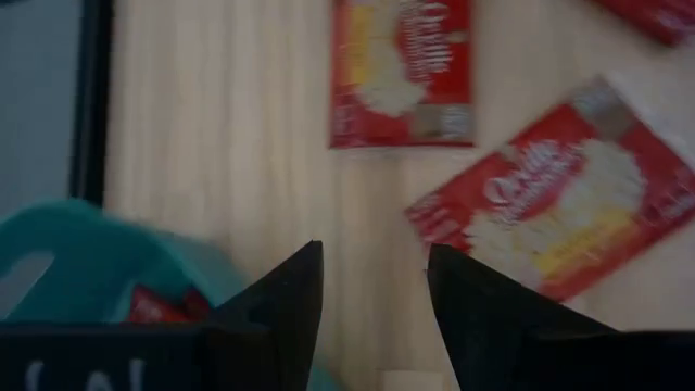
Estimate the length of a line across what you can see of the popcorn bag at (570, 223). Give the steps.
Real size ≈ 10.2 cm
Opposite edges: (512, 139), (605, 274)
Size in the image = sqrt((605 - 512)^2 + (274 - 139)^2) = 164 px
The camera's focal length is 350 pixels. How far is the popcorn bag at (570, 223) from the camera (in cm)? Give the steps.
Distance from the camera = focal length * real size / size in the image = 350 * 10.2 / 164 = 21.8 cm
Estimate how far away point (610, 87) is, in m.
0.23
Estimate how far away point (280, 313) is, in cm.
6.3
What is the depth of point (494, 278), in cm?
8.0
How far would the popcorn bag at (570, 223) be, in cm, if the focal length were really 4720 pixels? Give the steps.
Distance from the camera = focal length * real size / size in the image = 4720 * 10.2 / 164 = 293.6 cm
